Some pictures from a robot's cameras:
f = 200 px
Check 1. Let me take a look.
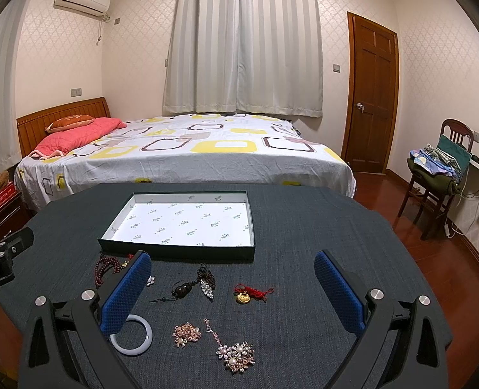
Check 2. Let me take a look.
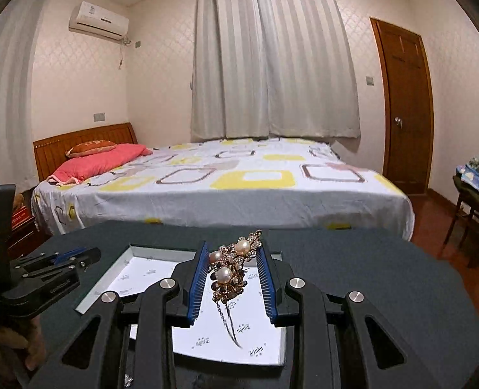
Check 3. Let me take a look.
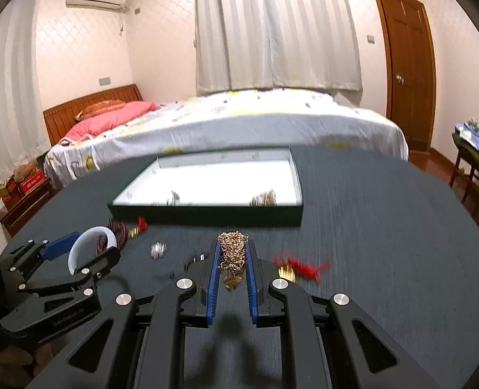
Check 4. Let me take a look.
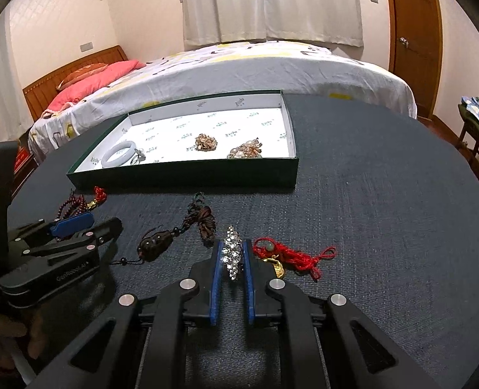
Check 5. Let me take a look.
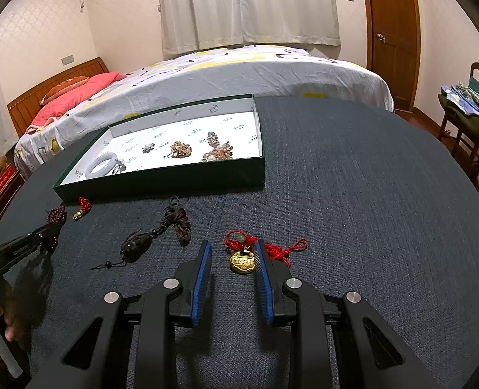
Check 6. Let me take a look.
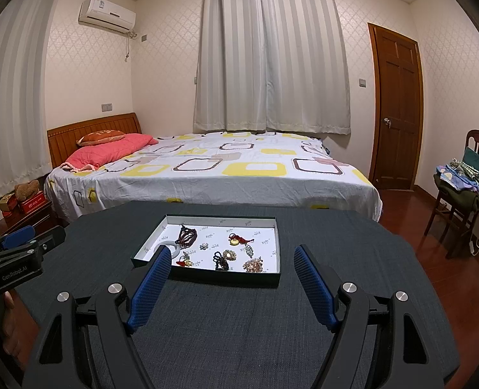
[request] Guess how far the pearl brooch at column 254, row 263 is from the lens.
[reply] 1.3 ft.
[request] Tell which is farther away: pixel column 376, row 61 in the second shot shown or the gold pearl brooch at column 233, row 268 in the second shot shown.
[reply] Pixel column 376, row 61 in the second shot shown.
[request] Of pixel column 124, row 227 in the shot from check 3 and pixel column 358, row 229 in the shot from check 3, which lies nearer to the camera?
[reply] Pixel column 358, row 229 in the shot from check 3.
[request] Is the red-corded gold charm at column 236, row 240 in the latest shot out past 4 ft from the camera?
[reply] No.
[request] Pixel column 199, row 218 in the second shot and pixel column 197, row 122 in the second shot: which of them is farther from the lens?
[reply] Pixel column 197, row 122 in the second shot.
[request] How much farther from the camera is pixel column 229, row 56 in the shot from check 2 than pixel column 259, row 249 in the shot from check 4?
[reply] 4.6 ft.
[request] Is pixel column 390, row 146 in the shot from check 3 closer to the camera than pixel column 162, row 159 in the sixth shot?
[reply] Yes.
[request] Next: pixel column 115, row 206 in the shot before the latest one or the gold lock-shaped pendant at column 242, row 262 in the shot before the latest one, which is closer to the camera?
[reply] The gold lock-shaped pendant at column 242, row 262 in the shot before the latest one.
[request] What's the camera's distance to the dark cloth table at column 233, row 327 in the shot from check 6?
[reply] 0.9 ft.
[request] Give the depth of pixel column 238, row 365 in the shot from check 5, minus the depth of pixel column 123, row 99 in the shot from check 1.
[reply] -5.7 ft.
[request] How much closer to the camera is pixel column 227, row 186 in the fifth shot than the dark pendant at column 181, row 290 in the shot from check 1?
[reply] 0.2 ft.
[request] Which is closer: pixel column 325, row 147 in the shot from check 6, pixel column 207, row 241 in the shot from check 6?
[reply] Pixel column 207, row 241 in the shot from check 6.
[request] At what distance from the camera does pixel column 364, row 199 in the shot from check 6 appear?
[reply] 2.1 ft.
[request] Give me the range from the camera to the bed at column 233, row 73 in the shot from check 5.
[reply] 1.5 ft.
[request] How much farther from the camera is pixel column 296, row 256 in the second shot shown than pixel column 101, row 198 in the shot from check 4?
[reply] 0.6 ft.
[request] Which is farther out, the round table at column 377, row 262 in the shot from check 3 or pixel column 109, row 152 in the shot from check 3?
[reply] Pixel column 109, row 152 in the shot from check 3.
